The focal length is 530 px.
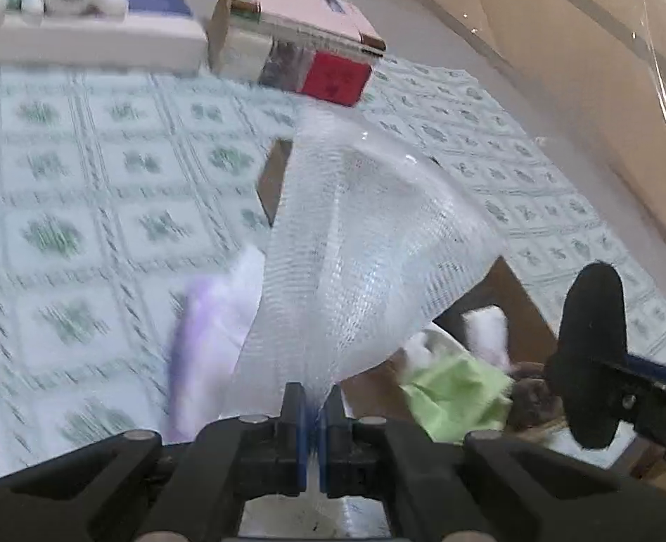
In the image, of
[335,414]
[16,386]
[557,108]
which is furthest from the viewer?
[557,108]

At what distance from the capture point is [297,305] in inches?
5.86

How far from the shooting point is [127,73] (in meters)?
0.567

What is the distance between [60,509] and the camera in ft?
0.198

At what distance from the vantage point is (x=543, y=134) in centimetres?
115.7

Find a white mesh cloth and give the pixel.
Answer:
[366, 259]

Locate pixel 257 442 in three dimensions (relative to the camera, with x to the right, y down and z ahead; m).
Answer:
(-0.015, 0.035, 0.103)

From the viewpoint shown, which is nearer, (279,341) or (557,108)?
(279,341)

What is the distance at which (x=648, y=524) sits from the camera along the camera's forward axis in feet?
0.187

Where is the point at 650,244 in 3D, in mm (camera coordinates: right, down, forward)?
(739, -60, 1060)

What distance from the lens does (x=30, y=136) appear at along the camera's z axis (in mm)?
437

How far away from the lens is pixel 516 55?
58.07 inches

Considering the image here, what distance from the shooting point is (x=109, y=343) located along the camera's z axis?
13.66 inches

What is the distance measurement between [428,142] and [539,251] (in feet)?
0.788

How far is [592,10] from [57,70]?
1421 mm

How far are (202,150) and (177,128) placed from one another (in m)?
0.042

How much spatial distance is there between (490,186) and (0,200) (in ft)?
2.253

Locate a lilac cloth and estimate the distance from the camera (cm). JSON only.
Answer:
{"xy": [211, 329], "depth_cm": 30.5}

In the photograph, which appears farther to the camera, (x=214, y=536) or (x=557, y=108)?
(x=557, y=108)
